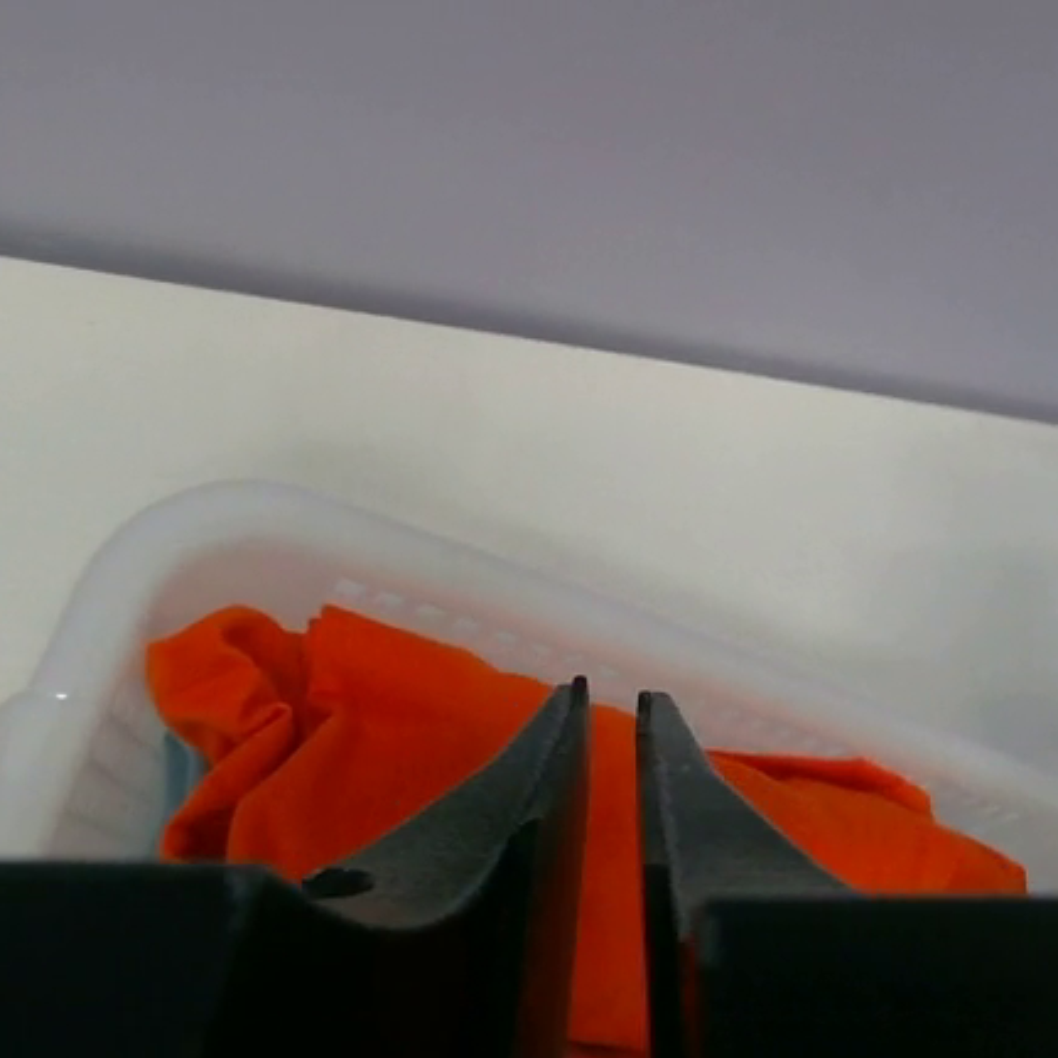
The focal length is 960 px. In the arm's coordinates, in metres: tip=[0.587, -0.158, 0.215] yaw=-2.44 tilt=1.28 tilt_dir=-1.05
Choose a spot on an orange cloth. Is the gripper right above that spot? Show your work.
Orange cloth: pixel (330, 730)
Going straight down, the gripper lands at: (319, 822)
Gap right in the image ~ -0.021 m
Gap up in the image ~ 0.010 m
Image right, in the arm's axes = (cos(yaw), sin(yaw)) = (cos(-2.44), sin(-2.44)) = (-0.764, -0.645)
Image up, in the arm's axes = (-sin(yaw), cos(yaw)) = (0.645, -0.764)
Move = gap right * image right + gap up * image up = -0.021 * (-0.764, -0.645) + 0.010 * (0.645, -0.764) = (0.022, 0.006) m
Goal = tip + move = (0.587, -0.158) + (0.022, 0.006) = (0.609, -0.152) m
Length of the move = sqrt(0.022**2 + 0.006**2) = 0.023 m
Lined up (within 0.02 m)? 0.023 >= 0.02, so no
